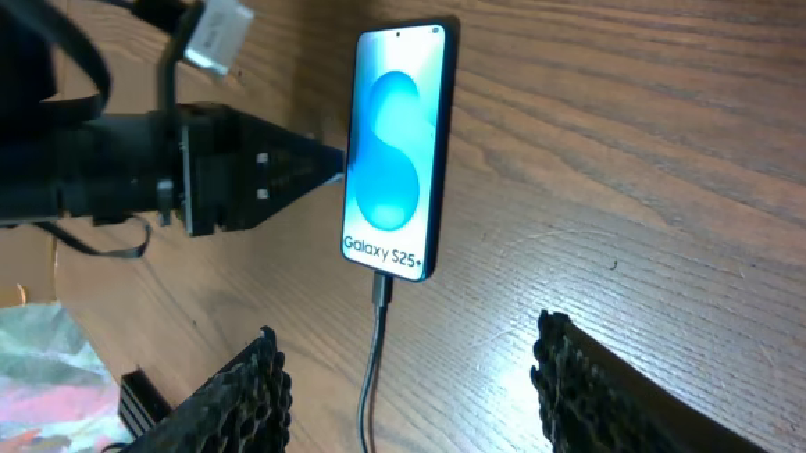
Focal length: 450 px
* **fingertips to the phone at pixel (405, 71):** 214 millimeters
